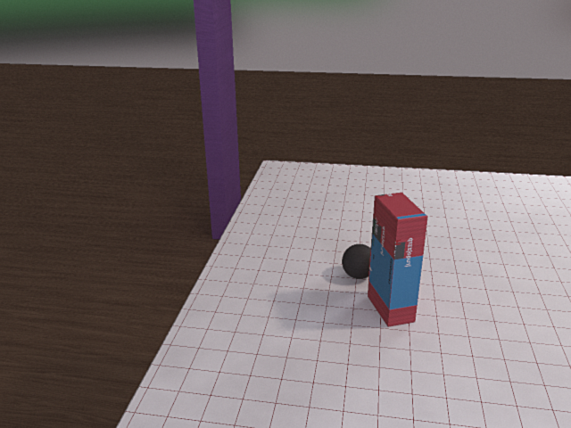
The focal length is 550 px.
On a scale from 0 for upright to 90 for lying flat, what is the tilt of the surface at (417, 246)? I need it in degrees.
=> 0
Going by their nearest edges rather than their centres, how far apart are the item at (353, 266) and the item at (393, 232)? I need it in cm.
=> 2.0
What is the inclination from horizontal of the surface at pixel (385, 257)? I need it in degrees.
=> 90
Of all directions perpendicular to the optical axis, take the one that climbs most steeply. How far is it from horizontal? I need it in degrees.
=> 63
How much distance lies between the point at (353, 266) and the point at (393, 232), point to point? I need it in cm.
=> 11.0
